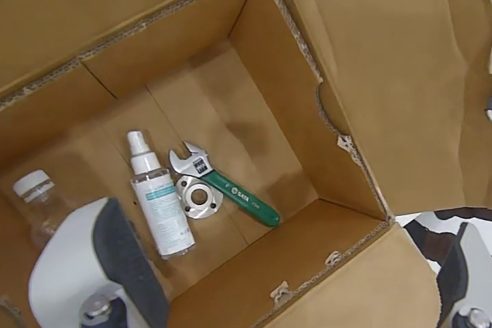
What is the longest dimension of the spray bottle near (159, 209) (centimeters)?

13.8

Is the spray bottle near (159, 209)'s width bigger than 2 cm? (yes/no)

yes

How distant is the spray bottle near (159, 209) from the open box near (292, 71) (centimeters)?

19.2

depth check: the spray bottle near (159, 209) vs the open box near (292, 71), which is farther

spray bottle

